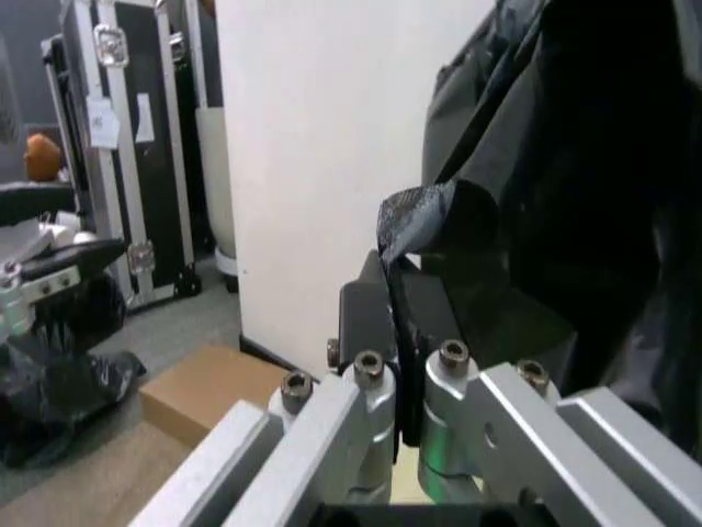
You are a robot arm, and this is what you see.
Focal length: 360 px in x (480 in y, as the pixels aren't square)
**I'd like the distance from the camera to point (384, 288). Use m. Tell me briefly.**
Roughly 0.12 metres from the viewpoint.

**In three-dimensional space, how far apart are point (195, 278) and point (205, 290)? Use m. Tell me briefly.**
I get 0.06 metres.

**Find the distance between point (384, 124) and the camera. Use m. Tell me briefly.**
About 0.57 metres.

